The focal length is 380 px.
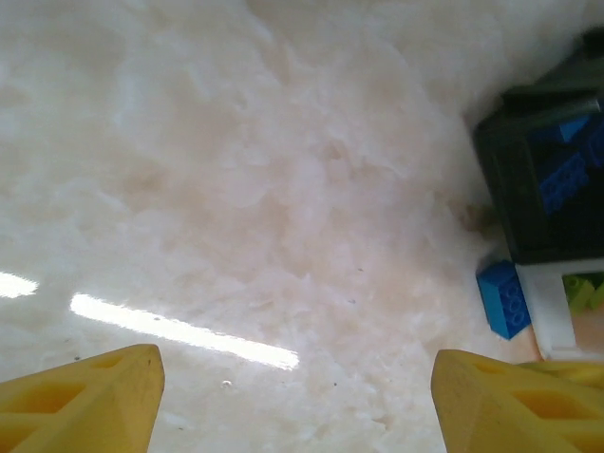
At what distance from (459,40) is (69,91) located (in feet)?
0.79

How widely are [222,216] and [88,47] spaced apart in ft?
0.35

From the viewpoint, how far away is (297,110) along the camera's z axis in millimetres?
224

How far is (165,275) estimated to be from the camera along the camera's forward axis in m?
0.22

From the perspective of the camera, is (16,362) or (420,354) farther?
(420,354)

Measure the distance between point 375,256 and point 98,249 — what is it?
18.1 centimetres

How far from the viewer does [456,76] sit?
26.2 centimetres

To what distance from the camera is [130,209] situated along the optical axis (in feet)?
0.66

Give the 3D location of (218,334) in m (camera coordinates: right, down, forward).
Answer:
(-0.054, 0.071, 0.242)

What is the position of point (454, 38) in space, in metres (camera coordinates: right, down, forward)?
(0.103, -0.127, 0.254)

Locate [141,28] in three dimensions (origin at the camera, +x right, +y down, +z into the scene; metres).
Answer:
(-0.079, -0.098, 0.182)

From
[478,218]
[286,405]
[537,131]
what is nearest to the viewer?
[537,131]

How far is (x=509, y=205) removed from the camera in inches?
10.66

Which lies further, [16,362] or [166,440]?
[166,440]

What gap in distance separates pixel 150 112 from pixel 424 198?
0.640ft

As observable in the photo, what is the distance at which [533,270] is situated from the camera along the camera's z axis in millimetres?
294

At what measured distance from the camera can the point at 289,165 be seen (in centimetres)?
23.1

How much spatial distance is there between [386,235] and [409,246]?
0.02 metres

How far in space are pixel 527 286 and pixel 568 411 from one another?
10.76 inches

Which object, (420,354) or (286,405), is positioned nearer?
(286,405)

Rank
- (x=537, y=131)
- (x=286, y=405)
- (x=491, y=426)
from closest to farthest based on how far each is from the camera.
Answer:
(x=491, y=426)
(x=537, y=131)
(x=286, y=405)

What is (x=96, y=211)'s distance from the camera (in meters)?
0.20

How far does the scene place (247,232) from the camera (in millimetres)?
231
